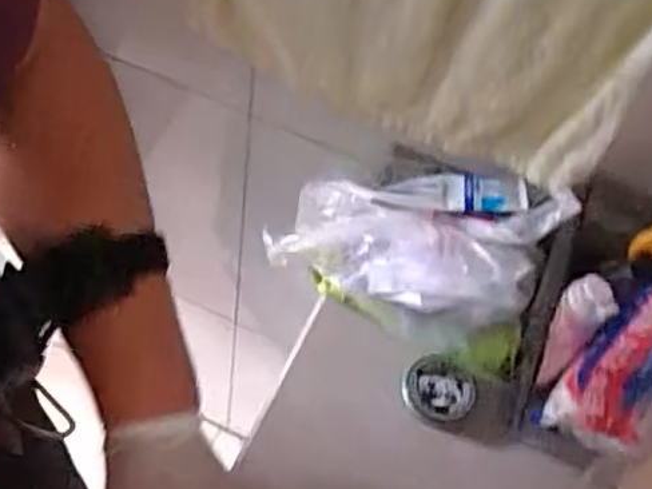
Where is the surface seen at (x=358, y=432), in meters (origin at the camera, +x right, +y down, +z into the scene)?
(0.022, 0.135, 0.577)

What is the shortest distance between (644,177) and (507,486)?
0.810 feet

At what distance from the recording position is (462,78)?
1.807 ft

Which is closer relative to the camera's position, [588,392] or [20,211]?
[20,211]

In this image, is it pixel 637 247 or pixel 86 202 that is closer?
pixel 86 202

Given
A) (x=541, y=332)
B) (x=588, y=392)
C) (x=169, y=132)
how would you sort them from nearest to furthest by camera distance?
(x=588, y=392)
(x=541, y=332)
(x=169, y=132)

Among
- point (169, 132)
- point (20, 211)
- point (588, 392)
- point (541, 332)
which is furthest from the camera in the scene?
point (169, 132)

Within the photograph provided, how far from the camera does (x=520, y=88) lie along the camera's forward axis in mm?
533

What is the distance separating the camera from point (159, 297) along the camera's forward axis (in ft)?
1.31

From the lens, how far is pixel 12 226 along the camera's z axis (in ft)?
1.22

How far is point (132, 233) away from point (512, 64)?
27.7 centimetres

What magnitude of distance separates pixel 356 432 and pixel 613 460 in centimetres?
17.2

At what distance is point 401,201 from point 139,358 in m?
0.26

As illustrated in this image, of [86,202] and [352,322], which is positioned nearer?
[86,202]

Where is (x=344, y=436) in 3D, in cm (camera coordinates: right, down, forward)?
(1.2, 13.8, 57.6)

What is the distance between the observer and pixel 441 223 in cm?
57.9

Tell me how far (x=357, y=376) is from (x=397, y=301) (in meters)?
0.07

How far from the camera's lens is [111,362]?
1.307 feet

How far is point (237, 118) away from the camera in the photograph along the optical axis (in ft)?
2.31

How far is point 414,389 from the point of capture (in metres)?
0.58

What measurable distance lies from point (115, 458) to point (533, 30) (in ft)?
1.14

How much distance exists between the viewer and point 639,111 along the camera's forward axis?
0.57 meters

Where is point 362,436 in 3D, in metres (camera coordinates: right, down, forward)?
(0.025, 0.137, 0.575)
